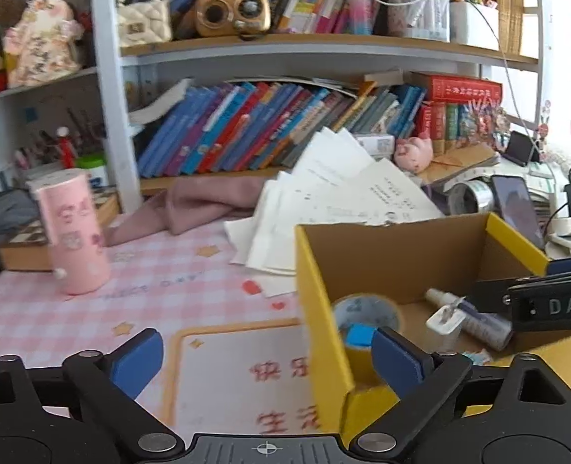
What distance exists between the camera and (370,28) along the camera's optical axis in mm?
668

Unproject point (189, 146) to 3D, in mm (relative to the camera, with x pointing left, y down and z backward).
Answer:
(205, -185, -770)

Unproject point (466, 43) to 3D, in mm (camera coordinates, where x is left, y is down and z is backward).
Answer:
(-375, -388, -637)

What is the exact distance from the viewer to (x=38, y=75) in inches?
22.46

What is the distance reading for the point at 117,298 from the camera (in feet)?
1.522

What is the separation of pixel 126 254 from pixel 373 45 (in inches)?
23.87

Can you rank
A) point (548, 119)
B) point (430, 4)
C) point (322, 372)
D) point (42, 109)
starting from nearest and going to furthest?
point (322, 372)
point (430, 4)
point (548, 119)
point (42, 109)

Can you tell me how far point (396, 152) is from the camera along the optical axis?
0.760 metres

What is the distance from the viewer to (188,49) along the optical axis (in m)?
0.651

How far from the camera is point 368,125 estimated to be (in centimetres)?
78.5

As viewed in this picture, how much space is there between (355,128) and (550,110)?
49.9cm

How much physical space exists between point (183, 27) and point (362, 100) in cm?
39.9

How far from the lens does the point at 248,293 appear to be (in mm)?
476

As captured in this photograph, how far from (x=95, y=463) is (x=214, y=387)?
30.9cm

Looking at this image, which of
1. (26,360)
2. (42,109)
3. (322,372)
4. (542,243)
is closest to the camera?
(322,372)

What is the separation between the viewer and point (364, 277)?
0.413 metres

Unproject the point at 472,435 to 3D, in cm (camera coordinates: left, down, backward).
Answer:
(-3.6, 3.8, -5.7)

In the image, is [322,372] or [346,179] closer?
[322,372]

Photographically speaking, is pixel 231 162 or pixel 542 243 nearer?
pixel 542 243

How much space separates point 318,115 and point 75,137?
2.019ft

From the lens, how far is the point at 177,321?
0.424 meters

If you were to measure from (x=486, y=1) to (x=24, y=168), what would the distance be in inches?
46.12
